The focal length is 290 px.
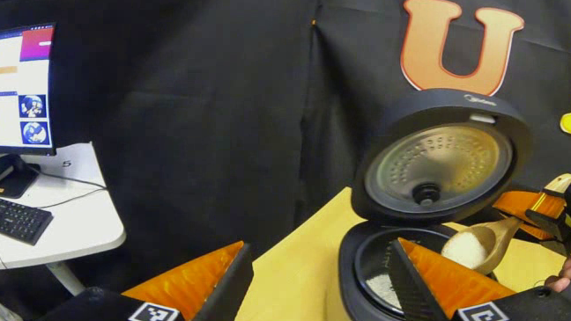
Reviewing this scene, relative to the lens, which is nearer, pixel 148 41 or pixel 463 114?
pixel 463 114

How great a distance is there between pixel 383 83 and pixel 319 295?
56.9 cm

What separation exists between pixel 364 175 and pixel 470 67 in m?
0.467

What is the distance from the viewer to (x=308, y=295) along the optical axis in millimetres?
397

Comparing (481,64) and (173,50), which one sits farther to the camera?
(173,50)

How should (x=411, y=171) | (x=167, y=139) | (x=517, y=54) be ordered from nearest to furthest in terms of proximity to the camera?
(x=411, y=171) → (x=517, y=54) → (x=167, y=139)

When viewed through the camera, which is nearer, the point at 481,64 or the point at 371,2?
the point at 481,64

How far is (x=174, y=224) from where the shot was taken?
0.857m

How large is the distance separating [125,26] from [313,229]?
71.5 cm

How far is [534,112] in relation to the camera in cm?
41.2

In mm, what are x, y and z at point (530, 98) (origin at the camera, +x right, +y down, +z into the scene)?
(522, -140, 413)

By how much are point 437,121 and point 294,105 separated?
622mm

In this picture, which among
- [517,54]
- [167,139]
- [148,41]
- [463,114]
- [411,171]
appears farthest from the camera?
[167,139]

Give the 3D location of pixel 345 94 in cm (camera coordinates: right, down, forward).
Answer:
(16.7, -20.9, 74.3)

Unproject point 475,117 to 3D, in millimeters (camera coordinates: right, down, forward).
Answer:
(170, -41, 206)

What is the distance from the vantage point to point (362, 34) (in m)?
0.652

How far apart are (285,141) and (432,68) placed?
48.6cm

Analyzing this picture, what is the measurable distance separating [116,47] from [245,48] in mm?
359

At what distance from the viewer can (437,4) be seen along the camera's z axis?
510 mm

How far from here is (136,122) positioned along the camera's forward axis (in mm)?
687

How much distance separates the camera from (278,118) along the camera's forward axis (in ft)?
2.669

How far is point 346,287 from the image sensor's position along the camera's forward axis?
10.78 inches

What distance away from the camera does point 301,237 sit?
54.2 centimetres
